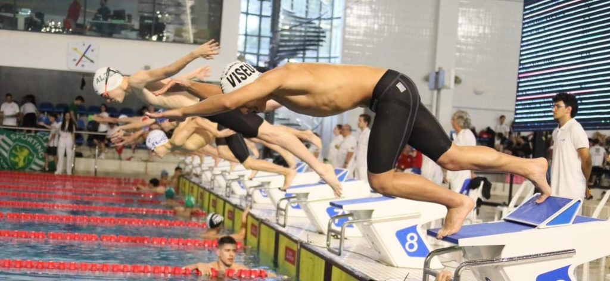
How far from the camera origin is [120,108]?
2145cm

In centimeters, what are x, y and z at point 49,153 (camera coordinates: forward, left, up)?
(1798, 576, -29)

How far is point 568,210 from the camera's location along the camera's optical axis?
3.99m

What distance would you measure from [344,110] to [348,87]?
143mm

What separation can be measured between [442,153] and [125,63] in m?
14.4

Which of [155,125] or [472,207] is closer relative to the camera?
[472,207]

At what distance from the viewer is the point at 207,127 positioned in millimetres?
9547

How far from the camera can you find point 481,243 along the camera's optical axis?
372 centimetres

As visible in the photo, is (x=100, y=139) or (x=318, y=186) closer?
(x=318, y=186)

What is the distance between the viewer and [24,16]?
695 inches

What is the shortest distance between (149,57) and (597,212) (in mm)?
12979

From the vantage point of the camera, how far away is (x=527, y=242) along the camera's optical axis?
3.84 meters

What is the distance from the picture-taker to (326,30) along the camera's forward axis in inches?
845

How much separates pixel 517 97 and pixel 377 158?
525 cm

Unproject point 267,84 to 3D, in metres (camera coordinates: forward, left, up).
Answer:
(3.97, 0.18, 0.28)

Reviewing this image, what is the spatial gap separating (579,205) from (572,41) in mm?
4259

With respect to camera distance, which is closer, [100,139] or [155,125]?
[155,125]

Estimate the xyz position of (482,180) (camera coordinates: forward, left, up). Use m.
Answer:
(8.76, -1.94, -0.44)

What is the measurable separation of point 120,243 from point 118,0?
11.0 meters

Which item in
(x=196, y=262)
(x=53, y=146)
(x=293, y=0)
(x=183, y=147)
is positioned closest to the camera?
(x=196, y=262)

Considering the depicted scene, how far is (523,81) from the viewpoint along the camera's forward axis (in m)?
8.84

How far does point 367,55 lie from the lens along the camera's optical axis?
61.4 ft

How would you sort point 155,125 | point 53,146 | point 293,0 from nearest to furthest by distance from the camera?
point 155,125 → point 53,146 → point 293,0
